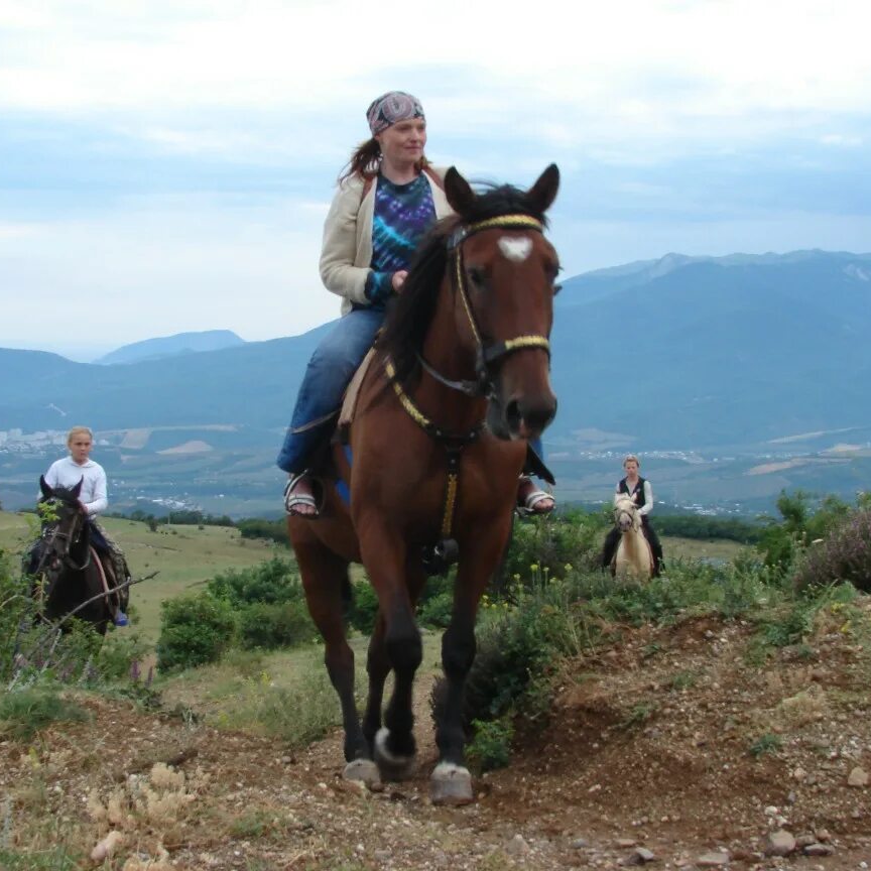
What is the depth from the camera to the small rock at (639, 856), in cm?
511.7
